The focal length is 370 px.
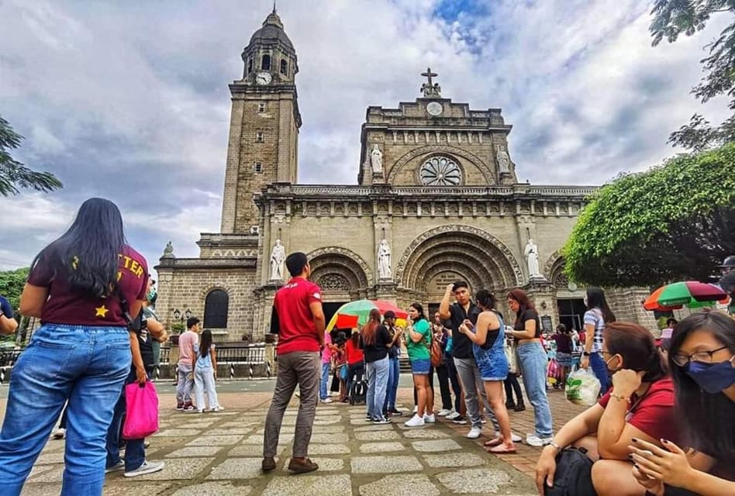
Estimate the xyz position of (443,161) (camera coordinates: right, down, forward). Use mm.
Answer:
(5273, -5969, 25734)

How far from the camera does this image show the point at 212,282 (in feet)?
68.3

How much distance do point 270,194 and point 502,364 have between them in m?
18.9

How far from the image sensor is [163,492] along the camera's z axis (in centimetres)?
271

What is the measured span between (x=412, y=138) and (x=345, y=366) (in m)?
20.3

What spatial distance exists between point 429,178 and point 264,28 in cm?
2149

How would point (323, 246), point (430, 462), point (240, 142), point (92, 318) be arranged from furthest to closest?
point (240, 142) → point (323, 246) → point (430, 462) → point (92, 318)

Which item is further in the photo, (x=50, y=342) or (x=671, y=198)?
(x=671, y=198)

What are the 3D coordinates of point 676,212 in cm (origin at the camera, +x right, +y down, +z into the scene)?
(1050, -120, 1267)

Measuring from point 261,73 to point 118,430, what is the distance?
106 feet

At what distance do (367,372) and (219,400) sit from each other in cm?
477

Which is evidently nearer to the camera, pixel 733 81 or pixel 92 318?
pixel 92 318

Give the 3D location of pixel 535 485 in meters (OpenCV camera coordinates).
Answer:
(1.22, 1.72, 2.70)

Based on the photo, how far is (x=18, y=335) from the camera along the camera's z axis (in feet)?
93.3

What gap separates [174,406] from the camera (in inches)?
309

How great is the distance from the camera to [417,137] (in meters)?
26.0

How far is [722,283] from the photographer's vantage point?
411 centimetres

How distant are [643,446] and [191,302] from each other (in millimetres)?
21846

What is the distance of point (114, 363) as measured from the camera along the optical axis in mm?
2027

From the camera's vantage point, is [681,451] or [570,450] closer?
[681,451]

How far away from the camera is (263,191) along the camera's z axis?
21297mm

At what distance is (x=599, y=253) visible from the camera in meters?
14.4

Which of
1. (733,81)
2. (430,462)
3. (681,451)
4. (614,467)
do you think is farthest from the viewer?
(733,81)
